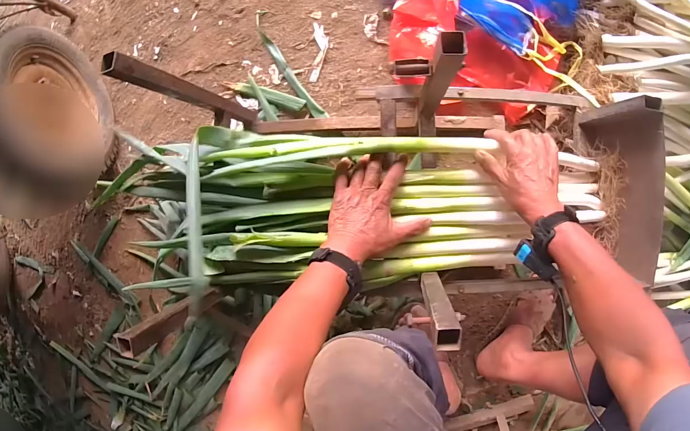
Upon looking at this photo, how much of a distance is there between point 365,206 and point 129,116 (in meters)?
0.755

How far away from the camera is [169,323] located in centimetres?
40.5

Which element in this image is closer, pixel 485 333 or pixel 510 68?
pixel 510 68

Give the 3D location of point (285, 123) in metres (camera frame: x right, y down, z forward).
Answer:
(-0.123, -0.187, 0.693)

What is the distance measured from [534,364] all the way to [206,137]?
0.674m

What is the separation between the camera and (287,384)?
313mm

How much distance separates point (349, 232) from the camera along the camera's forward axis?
493 millimetres

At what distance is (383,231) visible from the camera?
1.636 feet

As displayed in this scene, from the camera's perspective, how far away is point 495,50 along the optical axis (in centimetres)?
61.8

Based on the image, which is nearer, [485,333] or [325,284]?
[325,284]

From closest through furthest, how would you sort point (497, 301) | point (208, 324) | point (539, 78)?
point (539, 78)
point (497, 301)
point (208, 324)

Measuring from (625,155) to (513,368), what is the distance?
1.355 feet

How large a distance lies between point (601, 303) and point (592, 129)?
33.4cm

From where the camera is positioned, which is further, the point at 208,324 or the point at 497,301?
the point at 208,324

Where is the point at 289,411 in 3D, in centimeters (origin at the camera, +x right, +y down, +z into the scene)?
(-5.7, 18.7, 29.7)

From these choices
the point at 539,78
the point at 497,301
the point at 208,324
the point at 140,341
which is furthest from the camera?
the point at 208,324

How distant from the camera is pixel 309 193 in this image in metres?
0.560

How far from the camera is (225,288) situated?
1.885 ft

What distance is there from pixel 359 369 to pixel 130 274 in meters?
0.797

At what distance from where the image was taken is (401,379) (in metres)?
0.306

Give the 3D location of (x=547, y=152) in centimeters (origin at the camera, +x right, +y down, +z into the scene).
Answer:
(29.4, -9.4, 44.6)

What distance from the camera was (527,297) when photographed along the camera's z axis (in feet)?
2.096

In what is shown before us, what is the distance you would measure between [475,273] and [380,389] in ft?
1.501
